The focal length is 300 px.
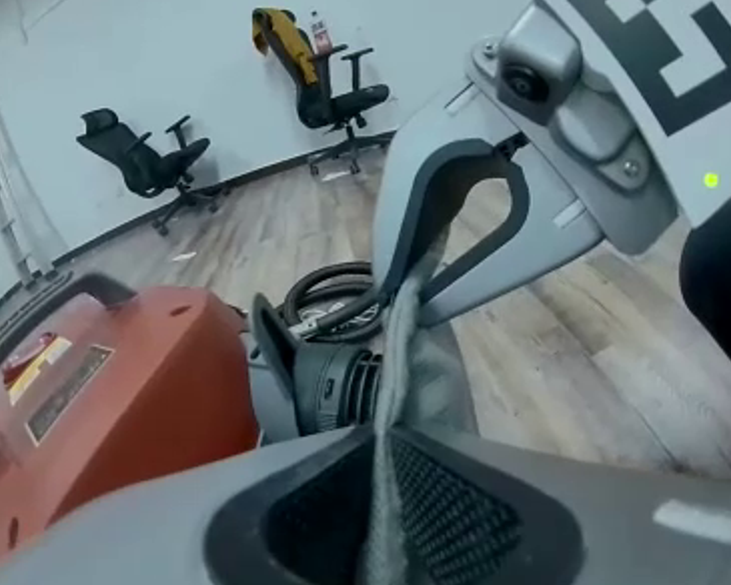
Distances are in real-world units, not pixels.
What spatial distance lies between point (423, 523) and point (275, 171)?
8.955 feet

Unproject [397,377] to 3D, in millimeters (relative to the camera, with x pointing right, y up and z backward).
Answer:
(13, -36, -124)

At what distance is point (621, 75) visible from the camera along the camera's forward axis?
2.36 inches

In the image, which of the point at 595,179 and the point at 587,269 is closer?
the point at 595,179

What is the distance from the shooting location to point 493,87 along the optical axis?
101 mm

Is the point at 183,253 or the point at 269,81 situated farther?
the point at 269,81

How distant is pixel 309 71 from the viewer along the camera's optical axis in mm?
1669

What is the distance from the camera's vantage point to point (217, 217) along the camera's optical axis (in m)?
1.949

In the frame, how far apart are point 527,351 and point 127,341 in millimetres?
646

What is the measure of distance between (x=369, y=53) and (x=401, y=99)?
44.9 cm

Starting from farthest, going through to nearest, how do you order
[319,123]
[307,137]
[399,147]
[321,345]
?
[307,137] → [319,123] → [321,345] → [399,147]

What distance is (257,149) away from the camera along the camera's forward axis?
7.600 ft

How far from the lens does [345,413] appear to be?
5.31 inches

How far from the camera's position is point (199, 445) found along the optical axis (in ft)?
0.374

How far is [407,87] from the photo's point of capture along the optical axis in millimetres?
2135

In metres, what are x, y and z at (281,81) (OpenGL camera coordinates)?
(-0.668, 1.650, -2.018)

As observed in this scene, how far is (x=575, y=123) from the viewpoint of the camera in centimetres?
8.3

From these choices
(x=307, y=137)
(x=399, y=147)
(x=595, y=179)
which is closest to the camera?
(x=595, y=179)

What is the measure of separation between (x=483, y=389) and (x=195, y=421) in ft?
1.763

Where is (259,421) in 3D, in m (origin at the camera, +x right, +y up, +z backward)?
(-0.055, -0.067, -0.145)

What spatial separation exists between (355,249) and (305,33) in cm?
177.4

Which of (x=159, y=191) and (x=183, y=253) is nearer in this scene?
(x=183, y=253)

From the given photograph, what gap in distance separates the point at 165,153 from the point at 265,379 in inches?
114.73
